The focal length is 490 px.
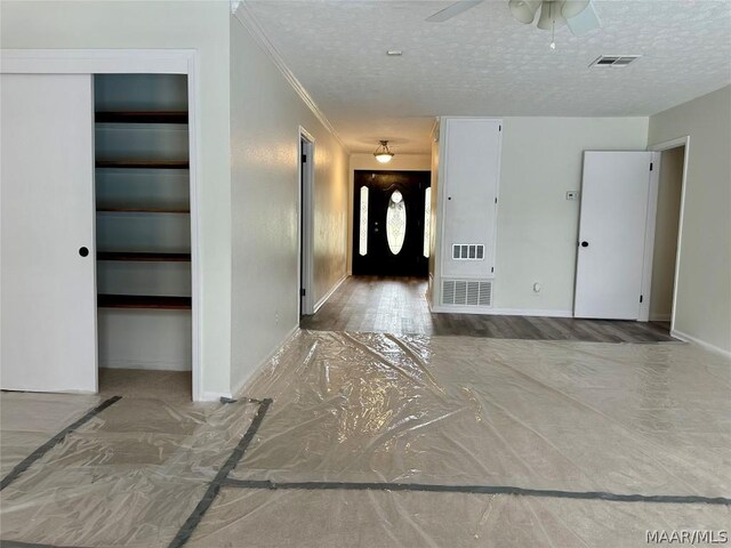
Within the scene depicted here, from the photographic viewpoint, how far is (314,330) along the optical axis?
16.1 ft

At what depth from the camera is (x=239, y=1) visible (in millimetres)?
2750

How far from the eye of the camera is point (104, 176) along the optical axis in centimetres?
356

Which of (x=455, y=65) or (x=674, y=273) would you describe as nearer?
(x=455, y=65)

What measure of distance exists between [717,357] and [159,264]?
462 cm

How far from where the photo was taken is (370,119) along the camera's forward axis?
6.13 m

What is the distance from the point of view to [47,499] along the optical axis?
6.29 ft

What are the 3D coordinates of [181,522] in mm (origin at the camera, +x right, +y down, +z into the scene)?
(-683, 919, 1799)

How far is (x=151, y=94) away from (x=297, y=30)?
1153mm

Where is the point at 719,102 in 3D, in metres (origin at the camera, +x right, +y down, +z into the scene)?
(3.20, -1.55, 4.39)

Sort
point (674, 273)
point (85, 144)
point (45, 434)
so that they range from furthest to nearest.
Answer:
point (674, 273), point (85, 144), point (45, 434)

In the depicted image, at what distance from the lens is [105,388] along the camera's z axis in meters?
3.16

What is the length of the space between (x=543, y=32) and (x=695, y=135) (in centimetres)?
258

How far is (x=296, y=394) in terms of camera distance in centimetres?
311

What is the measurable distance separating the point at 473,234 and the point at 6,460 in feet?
16.3

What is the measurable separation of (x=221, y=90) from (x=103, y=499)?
84.7 inches

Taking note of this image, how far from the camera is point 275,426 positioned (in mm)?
2629

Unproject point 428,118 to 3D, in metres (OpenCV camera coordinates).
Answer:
(0.78, -1.93, 6.01)

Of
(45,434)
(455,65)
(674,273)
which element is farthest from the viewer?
(674,273)

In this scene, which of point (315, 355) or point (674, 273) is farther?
point (674, 273)

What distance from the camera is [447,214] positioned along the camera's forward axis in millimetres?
5965

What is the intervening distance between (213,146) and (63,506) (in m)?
1.92

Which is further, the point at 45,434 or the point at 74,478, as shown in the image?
the point at 45,434
